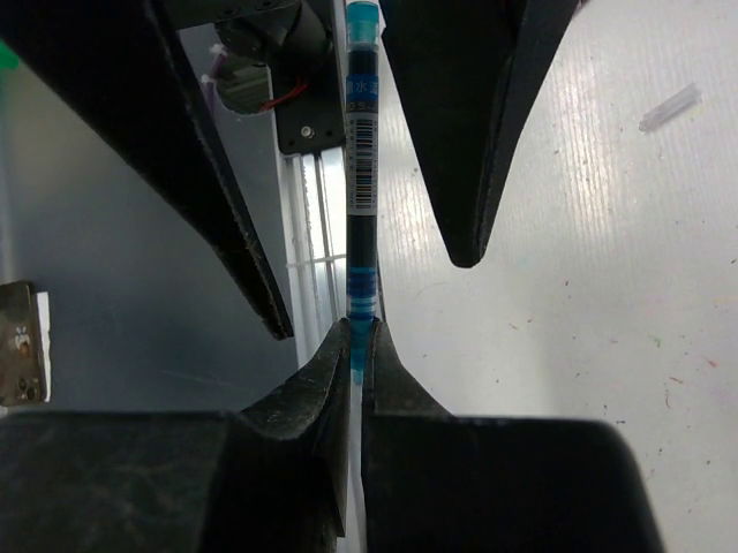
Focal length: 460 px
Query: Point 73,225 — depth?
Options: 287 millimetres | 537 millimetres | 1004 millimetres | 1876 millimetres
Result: 537 millimetres
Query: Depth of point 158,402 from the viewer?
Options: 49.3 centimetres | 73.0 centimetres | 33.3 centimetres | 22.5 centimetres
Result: 49.3 centimetres
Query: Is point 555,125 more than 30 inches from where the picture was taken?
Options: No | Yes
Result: No
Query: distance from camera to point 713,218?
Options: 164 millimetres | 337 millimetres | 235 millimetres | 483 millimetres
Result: 337 millimetres
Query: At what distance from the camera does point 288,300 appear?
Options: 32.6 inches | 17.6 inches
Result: 17.6 inches
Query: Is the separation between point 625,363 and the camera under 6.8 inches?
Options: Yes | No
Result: No
